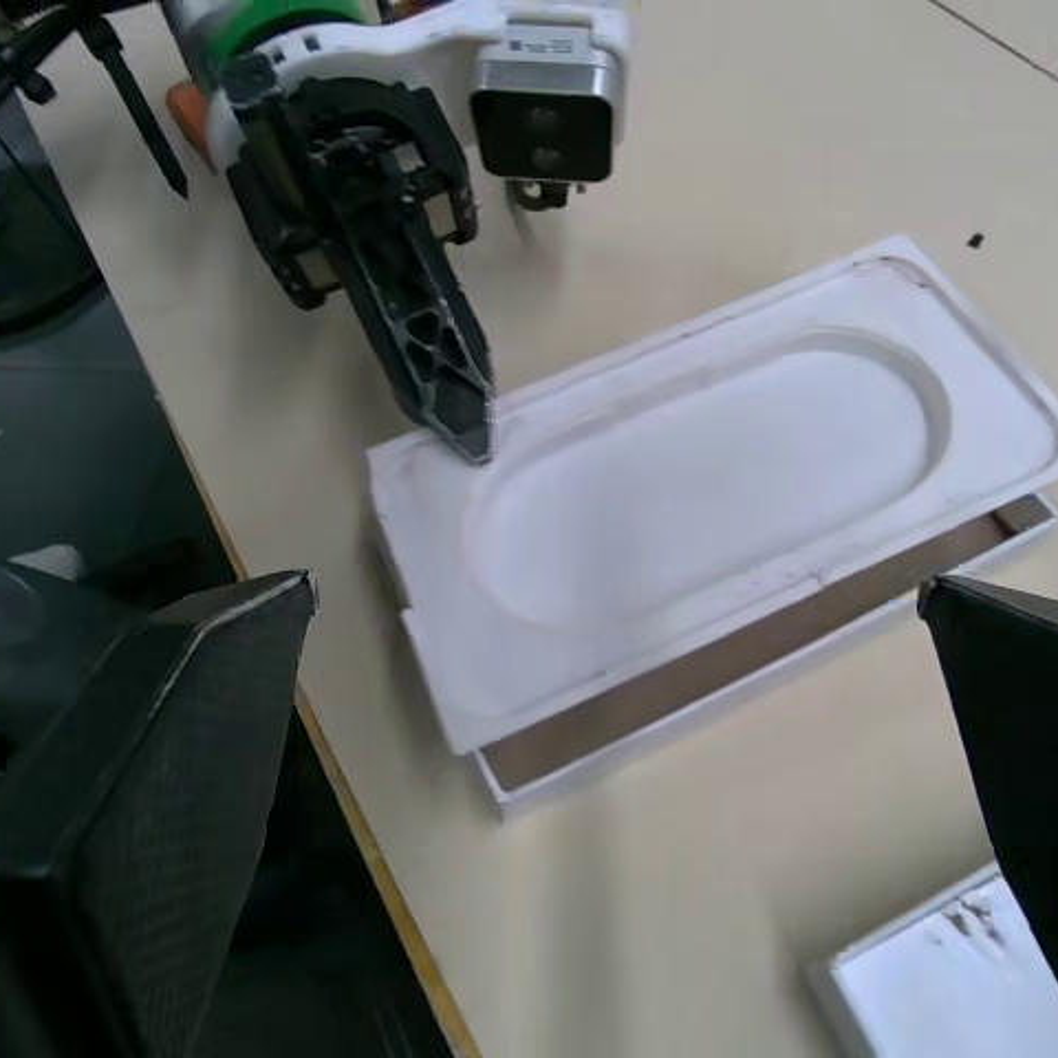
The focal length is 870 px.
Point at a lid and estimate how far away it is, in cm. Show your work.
Pixel: (682, 486)
Edges: (411, 604), (1014, 356)
Size in the image = sqrt((1014 - 411)^2 + (604 - 356)^2) = 652 px
Actual size ≈ 17.5 cm
Depth = focal length * actual size / size in the image = 870 * 17.5 / 652 = 23.4 cm
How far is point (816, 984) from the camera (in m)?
0.194
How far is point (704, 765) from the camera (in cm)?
21.9
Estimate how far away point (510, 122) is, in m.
0.237
